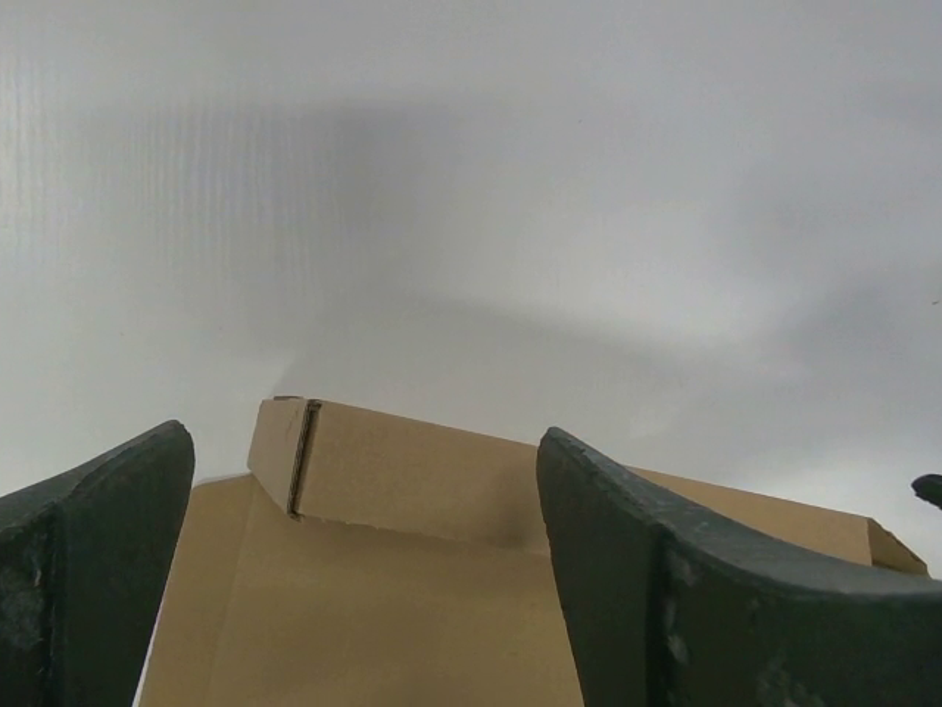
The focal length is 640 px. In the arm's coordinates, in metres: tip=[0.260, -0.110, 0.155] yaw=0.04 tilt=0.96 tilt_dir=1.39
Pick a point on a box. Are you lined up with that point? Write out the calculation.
Box: at (361, 589)
Going straight down, the gripper lands at: (347, 427)
Gap right in the picture ≈ 0.041 m
Gap up in the picture ≈ -0.087 m
Picture right, in the arm's axes = (cos(yaw), sin(yaw)) = (cos(0.04), sin(0.04)) = (0.999, 0.040)
Picture up, in the arm's axes = (-sin(yaw), cos(yaw)) = (-0.040, 0.999)
Move = gap right · picture right + gap up · picture up = 0.041 · (0.999, 0.040) + (-0.087) · (-0.040, 0.999) = (0.044, -0.085) m
Target = tip + move = (0.260, -0.110) + (0.044, -0.085) = (0.304, -0.195) m
Distance to move = √(0.044² + (-0.085)²) = 0.096 m
Lined up (within 0.02 m)? 0.096 ≥ 0.02, so no
